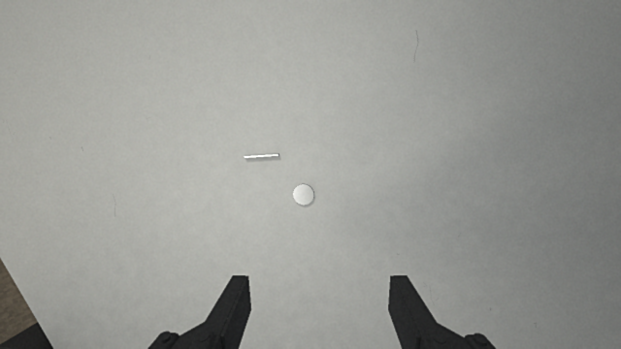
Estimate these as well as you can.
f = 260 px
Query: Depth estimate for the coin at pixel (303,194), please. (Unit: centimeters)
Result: It's about 25.2 centimeters away.
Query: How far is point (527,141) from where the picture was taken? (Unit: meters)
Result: It's about 0.219 meters away.
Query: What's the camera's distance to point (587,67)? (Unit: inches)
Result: About 8.1 inches.
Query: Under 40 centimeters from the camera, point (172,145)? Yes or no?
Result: yes
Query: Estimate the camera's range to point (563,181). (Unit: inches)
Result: 8.6 inches, roughly.
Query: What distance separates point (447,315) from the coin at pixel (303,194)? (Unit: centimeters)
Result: I get 18.1 centimeters.
